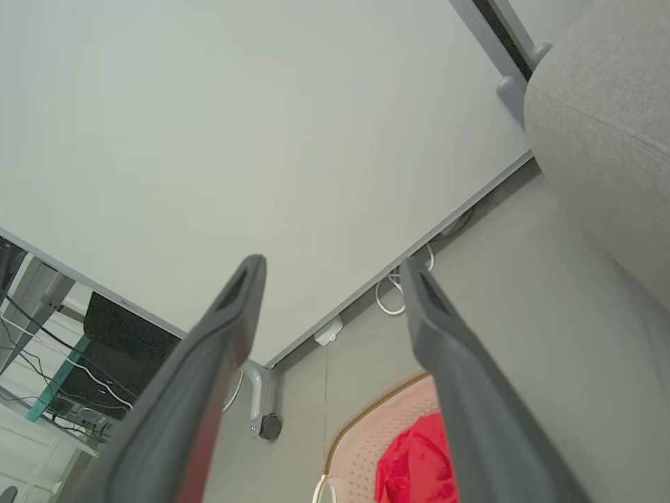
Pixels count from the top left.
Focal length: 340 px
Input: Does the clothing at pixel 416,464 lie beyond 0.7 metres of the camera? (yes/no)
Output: No.
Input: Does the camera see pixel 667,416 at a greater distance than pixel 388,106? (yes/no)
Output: No.
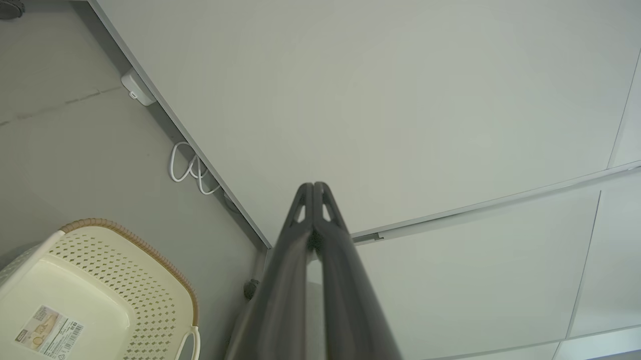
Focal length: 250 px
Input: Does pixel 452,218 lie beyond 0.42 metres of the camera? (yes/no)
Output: Yes.
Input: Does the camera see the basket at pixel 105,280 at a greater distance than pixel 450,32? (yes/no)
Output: No.
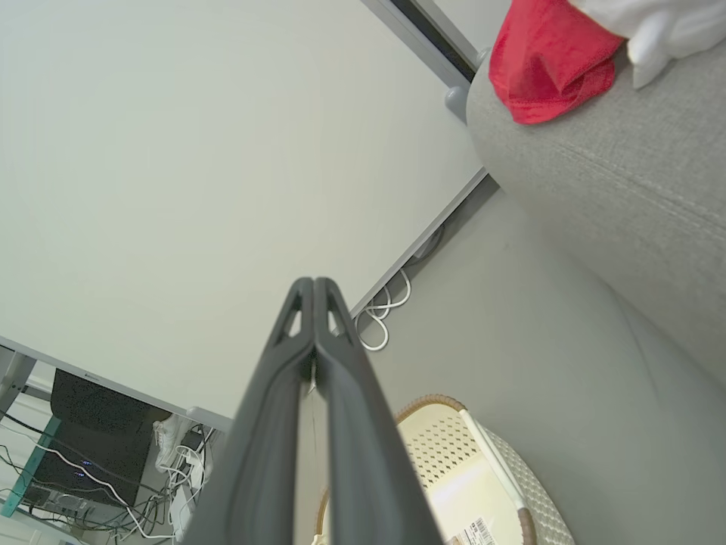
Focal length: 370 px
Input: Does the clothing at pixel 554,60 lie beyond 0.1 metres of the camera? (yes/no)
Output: Yes.
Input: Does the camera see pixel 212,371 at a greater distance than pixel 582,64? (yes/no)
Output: Yes.
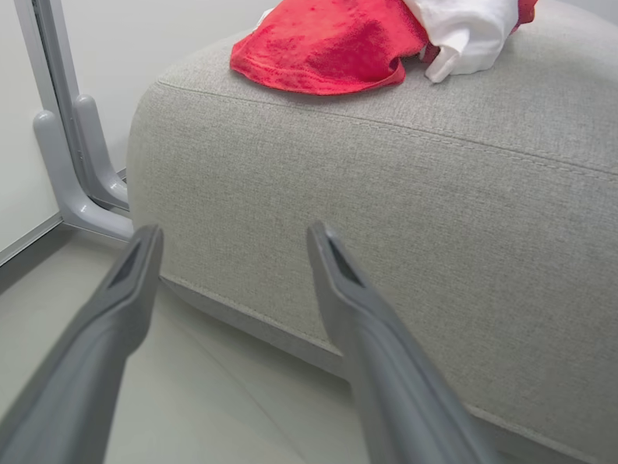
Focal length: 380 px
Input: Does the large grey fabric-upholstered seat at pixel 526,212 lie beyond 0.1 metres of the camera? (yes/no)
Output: Yes.
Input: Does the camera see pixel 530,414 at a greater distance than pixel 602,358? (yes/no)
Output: Yes.
